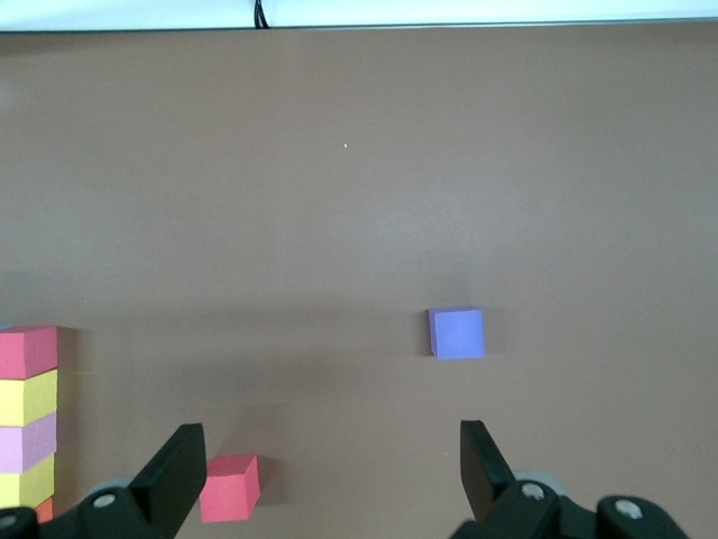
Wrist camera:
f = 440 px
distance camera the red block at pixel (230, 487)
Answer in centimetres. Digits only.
55.2
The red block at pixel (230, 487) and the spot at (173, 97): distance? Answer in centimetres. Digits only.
53.3
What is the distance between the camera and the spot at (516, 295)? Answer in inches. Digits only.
23.7
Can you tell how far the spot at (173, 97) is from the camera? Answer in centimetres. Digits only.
60.4
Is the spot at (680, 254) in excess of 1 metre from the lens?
No
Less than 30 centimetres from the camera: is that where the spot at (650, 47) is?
No
